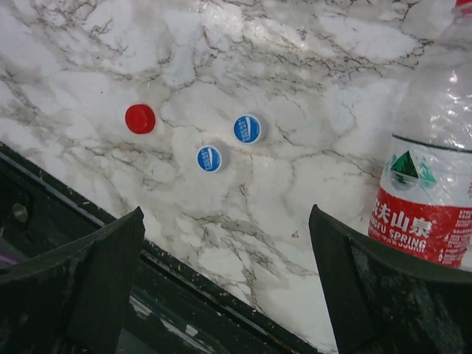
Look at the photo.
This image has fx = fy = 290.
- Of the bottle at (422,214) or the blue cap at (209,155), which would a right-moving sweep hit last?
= the bottle
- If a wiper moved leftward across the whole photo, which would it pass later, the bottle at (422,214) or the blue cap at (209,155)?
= the blue cap
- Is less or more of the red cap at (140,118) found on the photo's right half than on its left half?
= less
